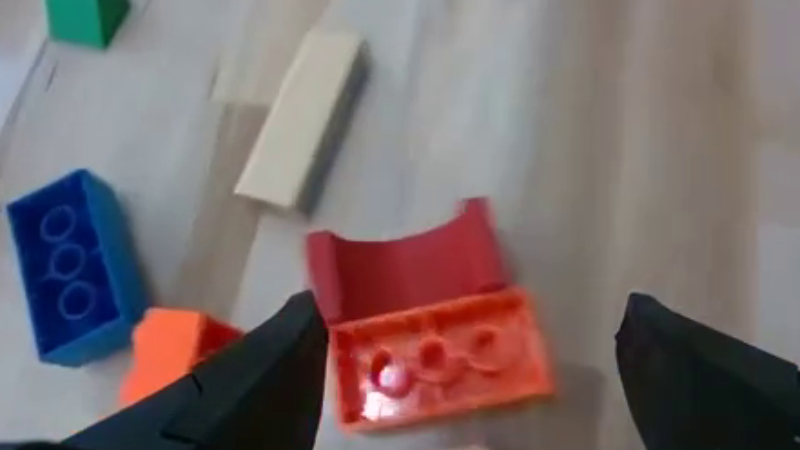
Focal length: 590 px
Input: To put the blue brick at (68, 262) on the opposite side of the orange studded brick at (438, 358) in the camera's view, should it be moved right or left? Answer in JSON.
Output: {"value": "right"}
Input: Measuring sideways from the blue brick at (68, 262), which edge of the frame, left or right, could a ruler reach in the shortest distance? Answer in JSON.
Output: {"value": "left"}
Input: If the image is revealed gradually from the bottom up, which of the orange studded brick at (438, 358) or the red curved block at (405, 264) appears last? Answer in JSON.
Output: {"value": "the red curved block"}
